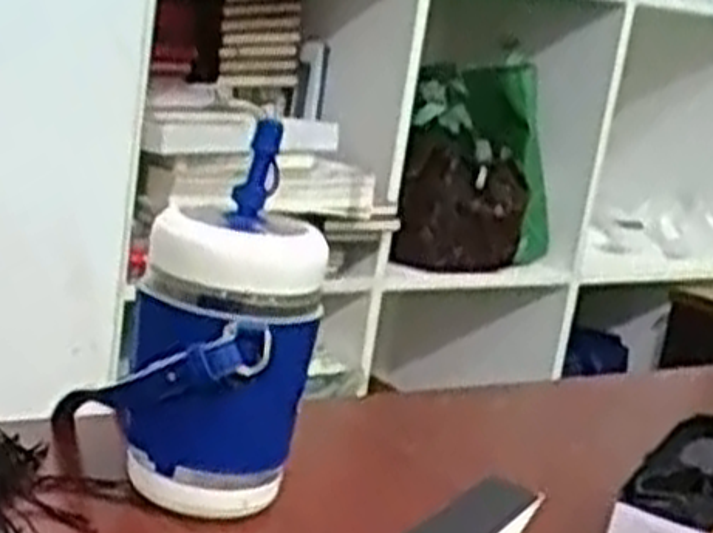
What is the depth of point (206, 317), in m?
0.566
